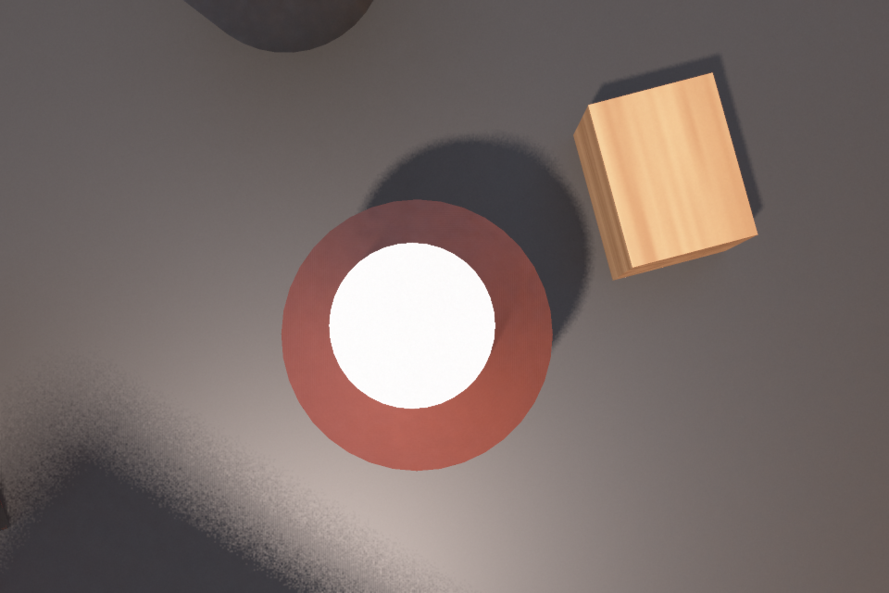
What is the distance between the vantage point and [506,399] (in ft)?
0.928

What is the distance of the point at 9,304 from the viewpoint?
0.387 meters

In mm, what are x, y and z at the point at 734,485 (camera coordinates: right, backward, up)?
(80, -383, -52)

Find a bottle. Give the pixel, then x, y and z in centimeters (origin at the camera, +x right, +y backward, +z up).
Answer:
[417, 334], at (-0.5, -25.3, -0.7)

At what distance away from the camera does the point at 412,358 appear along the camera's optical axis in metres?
0.252

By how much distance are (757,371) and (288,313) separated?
0.153 meters

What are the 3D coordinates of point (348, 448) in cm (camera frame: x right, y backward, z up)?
(-2.0, -29.1, -3.2)

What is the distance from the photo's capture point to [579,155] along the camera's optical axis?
38.8 centimetres

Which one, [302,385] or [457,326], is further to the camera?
[302,385]

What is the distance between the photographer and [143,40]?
1.285ft

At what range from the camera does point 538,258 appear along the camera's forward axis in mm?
387

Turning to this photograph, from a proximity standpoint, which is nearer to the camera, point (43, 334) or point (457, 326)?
point (457, 326)

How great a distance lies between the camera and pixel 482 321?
0.253m

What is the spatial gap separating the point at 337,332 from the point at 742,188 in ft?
0.449

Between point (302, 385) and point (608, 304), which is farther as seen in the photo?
point (608, 304)

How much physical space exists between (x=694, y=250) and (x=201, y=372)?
0.455ft

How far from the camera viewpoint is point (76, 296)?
1.269 feet
